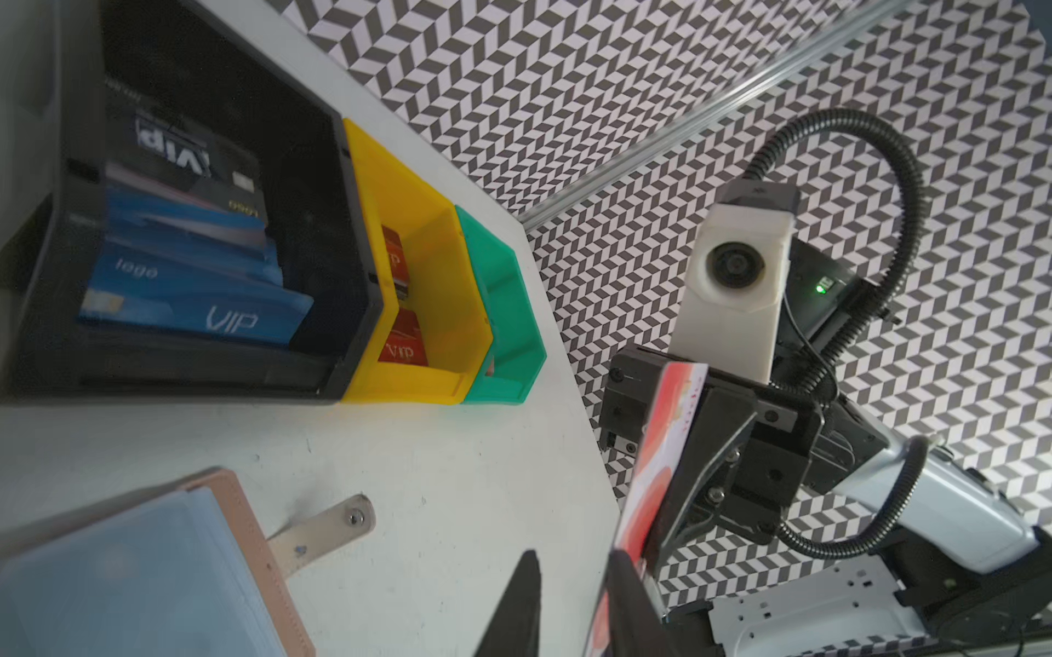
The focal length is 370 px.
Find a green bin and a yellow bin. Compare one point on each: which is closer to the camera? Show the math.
Green bin: pixel (516, 354), depth ≈ 46.8 cm
Yellow bin: pixel (403, 203), depth ≈ 33.6 cm
Depths: 33.6 < 46.8
Closer: yellow bin
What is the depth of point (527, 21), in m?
0.49
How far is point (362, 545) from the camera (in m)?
0.24
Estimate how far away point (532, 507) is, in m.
0.46
